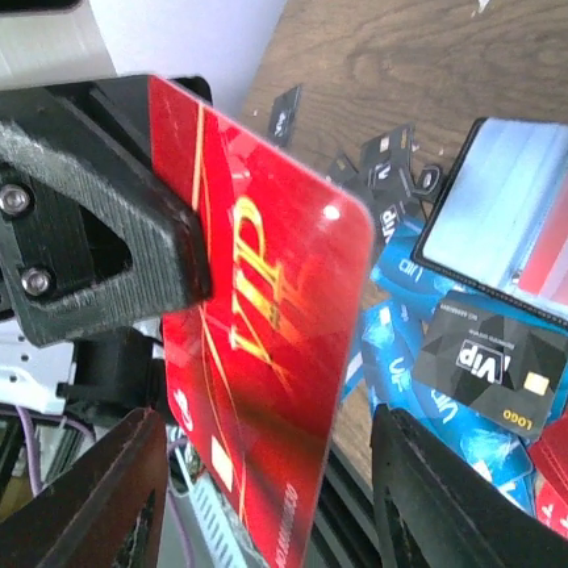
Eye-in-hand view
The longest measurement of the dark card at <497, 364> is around 0.080 m.
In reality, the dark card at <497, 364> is 0.054 m wide.
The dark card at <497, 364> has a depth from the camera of 0.275 m.
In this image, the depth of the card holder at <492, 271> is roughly 0.287 m.
